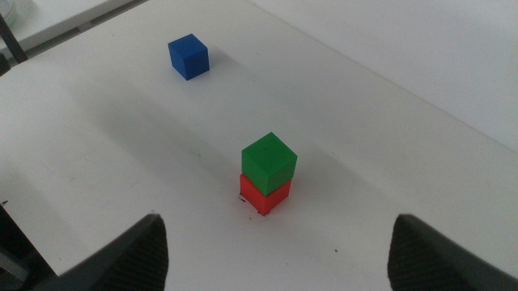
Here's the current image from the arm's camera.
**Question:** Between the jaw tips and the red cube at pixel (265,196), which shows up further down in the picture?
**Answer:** The jaw tips.

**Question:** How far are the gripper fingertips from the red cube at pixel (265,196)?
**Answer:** 35.1cm.

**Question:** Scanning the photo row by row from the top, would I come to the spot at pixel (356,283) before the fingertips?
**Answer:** No.

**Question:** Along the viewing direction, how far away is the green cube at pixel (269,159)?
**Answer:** 43.8cm.

